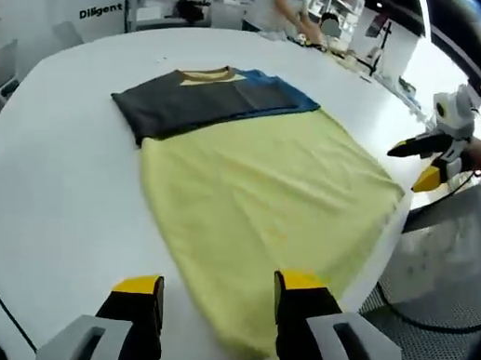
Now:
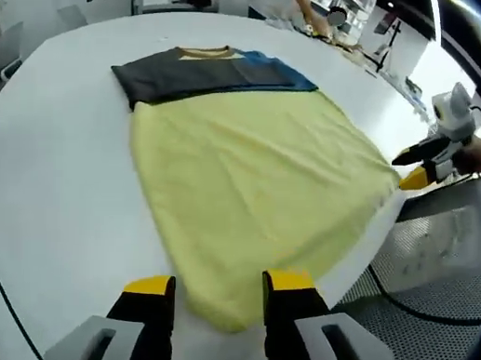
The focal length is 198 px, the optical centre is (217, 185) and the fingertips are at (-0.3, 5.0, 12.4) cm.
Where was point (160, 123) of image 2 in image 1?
[169, 159]
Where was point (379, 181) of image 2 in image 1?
[384, 200]
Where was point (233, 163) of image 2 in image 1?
[249, 201]
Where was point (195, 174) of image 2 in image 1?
[210, 214]
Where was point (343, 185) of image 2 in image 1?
[351, 210]
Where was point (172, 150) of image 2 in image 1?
[185, 190]
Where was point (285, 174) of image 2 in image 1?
[296, 207]
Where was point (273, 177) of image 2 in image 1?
[286, 211]
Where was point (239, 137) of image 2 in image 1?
[250, 171]
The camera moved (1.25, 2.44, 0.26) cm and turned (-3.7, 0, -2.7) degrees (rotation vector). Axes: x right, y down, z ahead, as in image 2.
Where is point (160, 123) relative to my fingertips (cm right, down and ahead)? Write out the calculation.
Match in image 1: (169, 159)
Lens distortion: too large to triangulate
Estimated depth ≈ 19.9 cm
Right of the camera ≈ -6.2 cm
Down from the camera ≈ -6.7 cm
Offset = (right, down, depth) − fingertips = (-6.2, -6.7, 19.9) − (-0.3, 5.0, 12.4) = (-5.9, -11.7, 7.5) cm
Between the fingers? no
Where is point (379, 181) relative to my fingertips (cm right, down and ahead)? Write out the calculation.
Match in image 1: (384, 200)
Lens distortion: too large to triangulate
Estimated depth ≈ 21.8 cm
Right of the camera ≈ 23.6 cm
Down from the camera ≈ -0.6 cm
Offset = (right, down, depth) − fingertips = (23.6, -0.6, 21.8) − (-0.3, 5.0, 12.4) = (23.9, -5.6, 9.4) cm
Between the fingers? no
